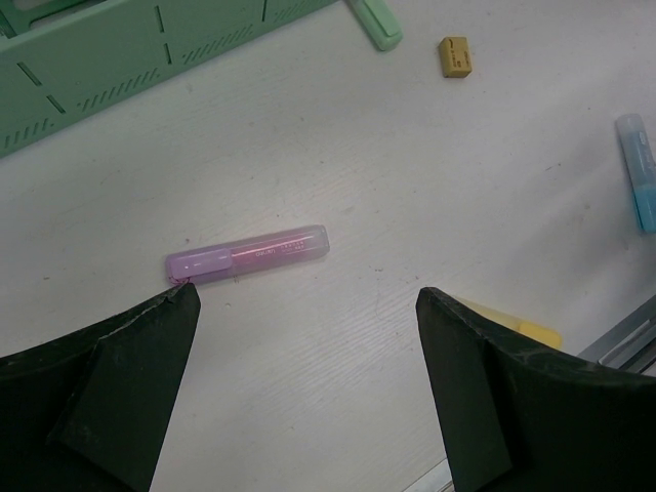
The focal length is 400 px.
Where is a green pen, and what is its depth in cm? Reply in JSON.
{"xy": [372, 21], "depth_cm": 33.6}
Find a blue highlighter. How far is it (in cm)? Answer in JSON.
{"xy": [639, 158], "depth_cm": 38.2}
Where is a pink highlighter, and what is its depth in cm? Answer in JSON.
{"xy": [210, 263], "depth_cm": 27.8}
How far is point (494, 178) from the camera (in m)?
0.358
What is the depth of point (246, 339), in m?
0.293
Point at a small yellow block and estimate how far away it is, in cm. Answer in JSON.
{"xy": [454, 48], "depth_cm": 35.2}
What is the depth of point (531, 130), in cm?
37.4
